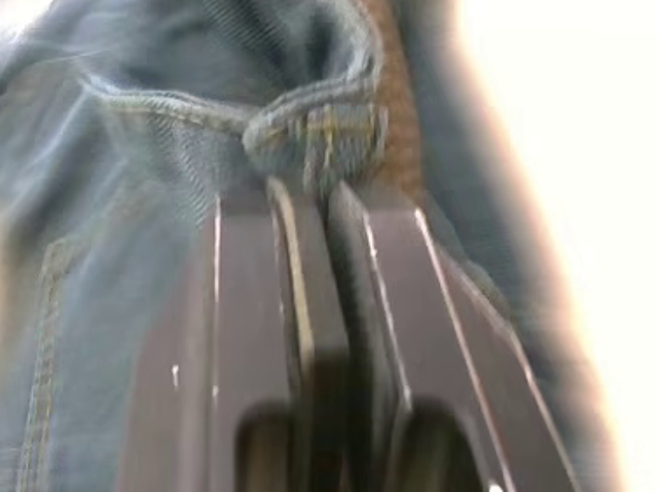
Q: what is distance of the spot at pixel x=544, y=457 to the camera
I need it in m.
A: 0.060
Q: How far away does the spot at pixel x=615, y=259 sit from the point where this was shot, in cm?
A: 13.4
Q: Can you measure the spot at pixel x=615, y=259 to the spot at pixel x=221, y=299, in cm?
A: 9.5
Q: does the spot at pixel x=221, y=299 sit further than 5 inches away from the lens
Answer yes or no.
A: No
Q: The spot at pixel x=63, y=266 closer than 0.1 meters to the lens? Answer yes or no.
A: No
